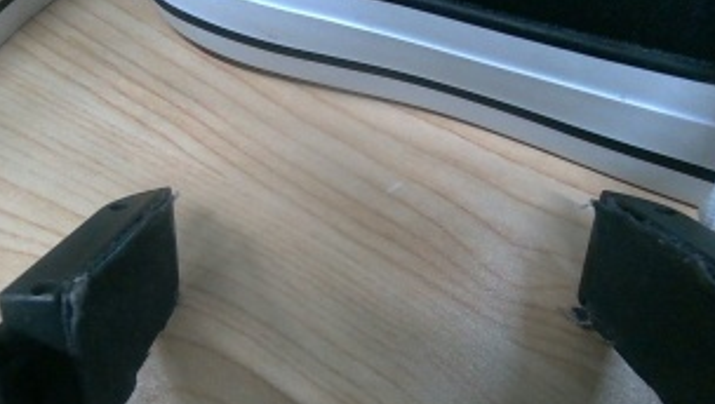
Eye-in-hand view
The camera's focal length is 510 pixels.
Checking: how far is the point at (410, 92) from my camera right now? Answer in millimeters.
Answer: That's 115 mm.
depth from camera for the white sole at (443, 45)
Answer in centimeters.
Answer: Looks like 9.9 cm.
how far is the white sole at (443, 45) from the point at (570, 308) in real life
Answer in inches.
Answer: Around 2.3 in.
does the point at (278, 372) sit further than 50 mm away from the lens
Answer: yes
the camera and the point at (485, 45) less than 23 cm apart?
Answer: yes
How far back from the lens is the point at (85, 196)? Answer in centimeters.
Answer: Somewhere near 10.9 cm.
